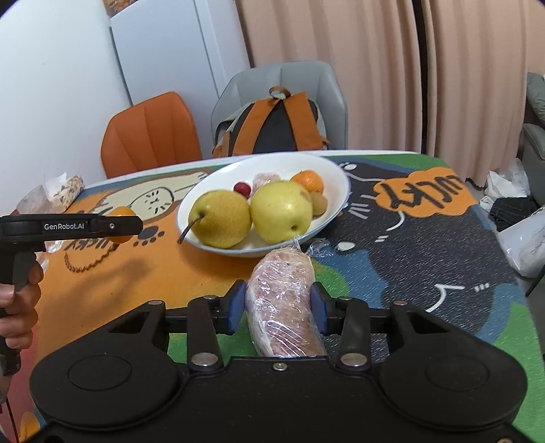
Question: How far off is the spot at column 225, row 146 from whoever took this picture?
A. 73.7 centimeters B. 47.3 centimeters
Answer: A.

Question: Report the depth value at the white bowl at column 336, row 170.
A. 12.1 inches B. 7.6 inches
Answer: A.

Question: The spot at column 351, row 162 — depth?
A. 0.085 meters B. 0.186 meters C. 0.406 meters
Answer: C.

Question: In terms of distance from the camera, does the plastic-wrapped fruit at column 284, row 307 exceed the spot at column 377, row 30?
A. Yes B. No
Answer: B.

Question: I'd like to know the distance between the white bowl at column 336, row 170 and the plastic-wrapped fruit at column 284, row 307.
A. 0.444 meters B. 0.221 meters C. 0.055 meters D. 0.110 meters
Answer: B.

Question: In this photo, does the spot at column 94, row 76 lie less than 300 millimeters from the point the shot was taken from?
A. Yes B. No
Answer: B.

